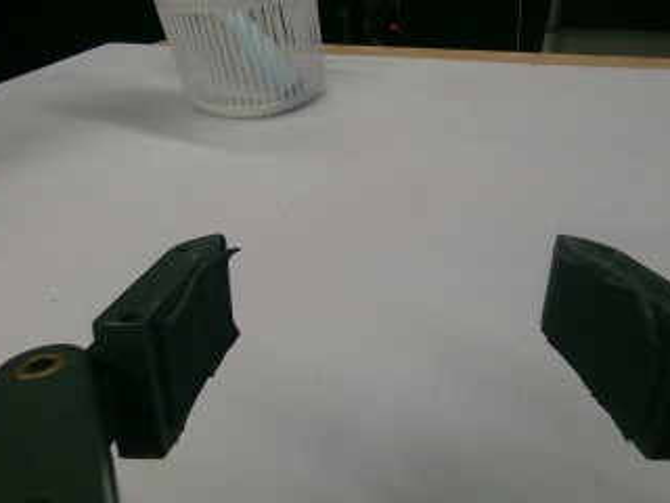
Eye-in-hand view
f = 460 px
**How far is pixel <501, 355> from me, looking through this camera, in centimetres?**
16.6 centimetres

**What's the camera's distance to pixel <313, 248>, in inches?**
9.0 inches

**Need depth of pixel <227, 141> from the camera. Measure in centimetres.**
33.8 centimetres

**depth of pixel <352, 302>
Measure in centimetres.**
19.6 centimetres

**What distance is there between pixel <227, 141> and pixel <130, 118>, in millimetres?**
121 millimetres

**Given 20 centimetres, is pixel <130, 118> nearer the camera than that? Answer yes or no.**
no

